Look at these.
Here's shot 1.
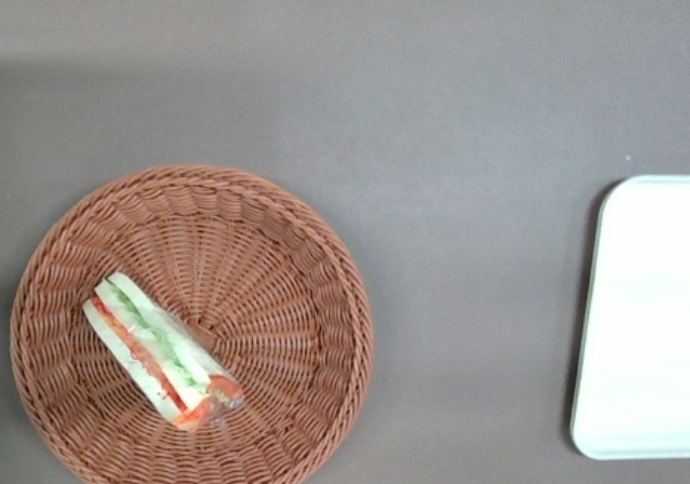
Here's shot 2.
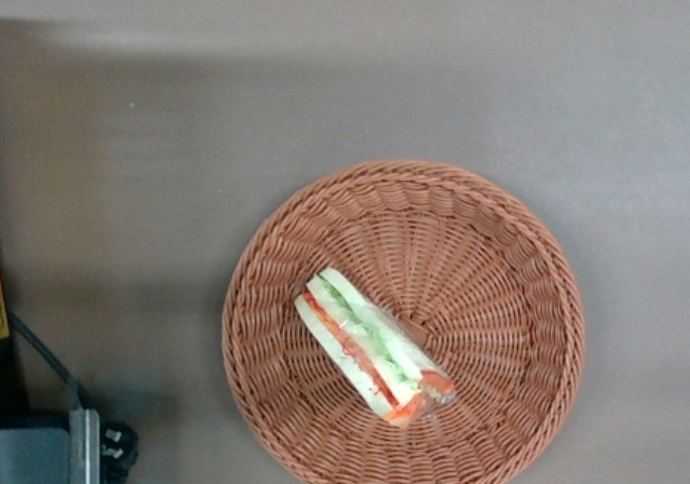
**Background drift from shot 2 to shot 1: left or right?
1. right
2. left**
2

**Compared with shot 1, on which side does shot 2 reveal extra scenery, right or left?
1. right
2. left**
2

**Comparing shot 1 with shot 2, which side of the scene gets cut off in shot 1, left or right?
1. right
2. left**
2

